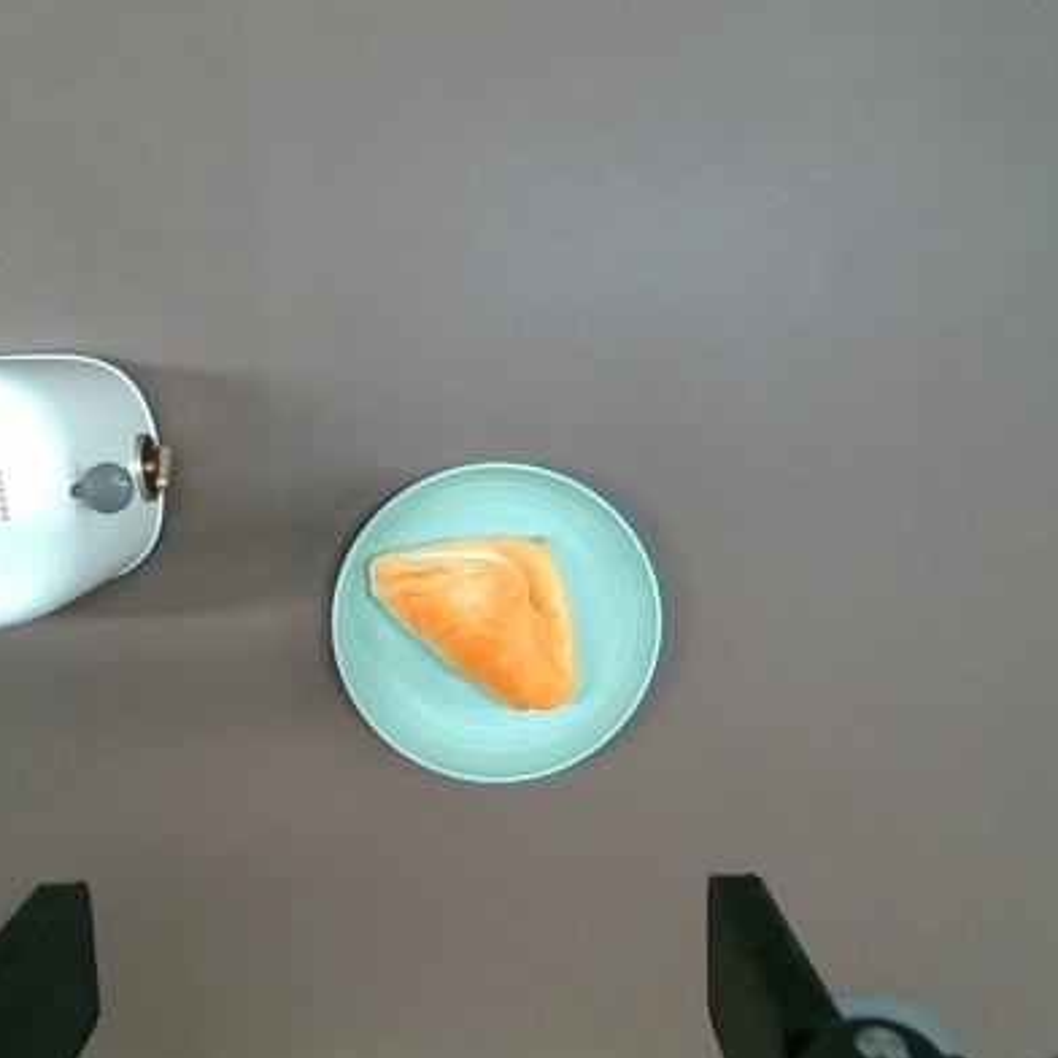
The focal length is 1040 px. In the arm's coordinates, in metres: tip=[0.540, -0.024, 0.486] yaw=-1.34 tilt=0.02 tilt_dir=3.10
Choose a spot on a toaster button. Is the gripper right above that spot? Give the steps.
Toaster button: at (103, 487)
Where the gripper would land: (468, 481)
Gap right in the picture ≈ -0.173 m
Gap up in the picture ≈ 0.016 m
Picture right, in the arm's axes = (cos(yaw), sin(yaw)) = (cos(-1.34), sin(-1.34)) = (0.229, -0.973)
Picture up, in the arm's axes = (-sin(yaw), cos(yaw)) = (0.973, 0.229)
Move = gap right × picture right + gap up × picture up = -0.173 × (0.229, -0.973) + 0.016 × (0.973, 0.229) = (-0.024, 0.172) m
Target = tip + move = (0.540, -0.024) + (-0.024, 0.172) = (0.516, 0.148) m
Length of the move = √((-0.024)² + 0.172²) = 0.174 m
Lined up (within 0.02 m)? 0.174 ≥ 0.02, so no
